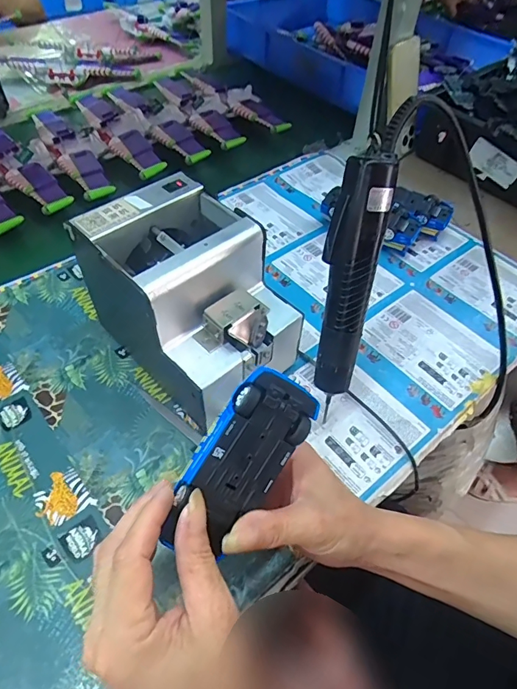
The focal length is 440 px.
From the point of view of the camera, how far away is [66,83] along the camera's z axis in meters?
0.877

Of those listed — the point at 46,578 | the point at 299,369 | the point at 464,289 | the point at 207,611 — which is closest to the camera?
the point at 207,611

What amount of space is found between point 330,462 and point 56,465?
248 millimetres

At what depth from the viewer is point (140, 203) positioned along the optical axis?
394 millimetres

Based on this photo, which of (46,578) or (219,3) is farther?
(219,3)

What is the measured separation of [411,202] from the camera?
60.1cm

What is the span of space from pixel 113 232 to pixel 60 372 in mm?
170

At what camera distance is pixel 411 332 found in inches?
19.77

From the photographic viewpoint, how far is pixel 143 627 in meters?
0.220

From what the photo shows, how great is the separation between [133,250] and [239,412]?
224mm

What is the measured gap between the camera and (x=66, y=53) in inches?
36.29

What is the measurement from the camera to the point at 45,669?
0.993 ft

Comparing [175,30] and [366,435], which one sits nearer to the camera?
[366,435]

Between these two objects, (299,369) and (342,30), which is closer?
(299,369)

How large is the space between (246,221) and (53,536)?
0.309 meters

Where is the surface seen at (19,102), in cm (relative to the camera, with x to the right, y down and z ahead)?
(-46.2, -46.9, 84.6)

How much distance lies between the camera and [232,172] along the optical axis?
811 mm

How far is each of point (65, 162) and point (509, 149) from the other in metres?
0.647

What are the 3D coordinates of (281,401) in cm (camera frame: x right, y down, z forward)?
(1.5, 3.6, 27.9)

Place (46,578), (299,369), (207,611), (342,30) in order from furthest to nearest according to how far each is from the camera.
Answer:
1. (342,30)
2. (299,369)
3. (46,578)
4. (207,611)

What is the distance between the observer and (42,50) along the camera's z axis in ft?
3.073

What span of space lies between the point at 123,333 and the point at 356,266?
256mm

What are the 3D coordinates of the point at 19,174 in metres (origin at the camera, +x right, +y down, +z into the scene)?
(-0.347, -0.248, 0.636)
